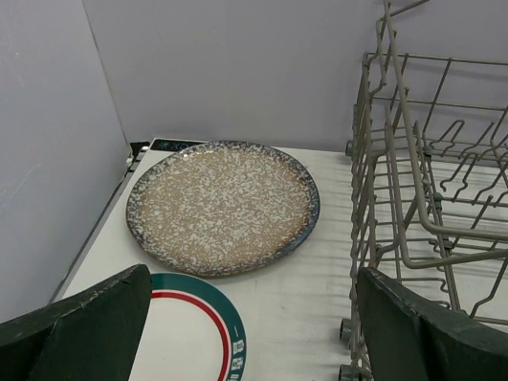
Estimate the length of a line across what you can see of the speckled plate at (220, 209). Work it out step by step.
True size ~ 26.9 cm
Opposite edges: (129, 226), (315, 189)
Size in pixels = sqrt((315 - 129)**2 + (226 - 189)**2) = 190 px
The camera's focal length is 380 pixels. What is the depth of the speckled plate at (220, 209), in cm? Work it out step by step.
Distance = focal length * true size / size in pixels = 380 * 26.9 / 190 = 53.8 cm
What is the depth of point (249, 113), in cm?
62.8
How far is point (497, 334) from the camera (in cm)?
8.0
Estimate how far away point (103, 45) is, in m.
0.562
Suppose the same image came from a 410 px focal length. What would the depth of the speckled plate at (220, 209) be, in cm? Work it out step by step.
Distance = focal length * true size / size in pixels = 410 * 26.9 / 190 = 58.0 cm
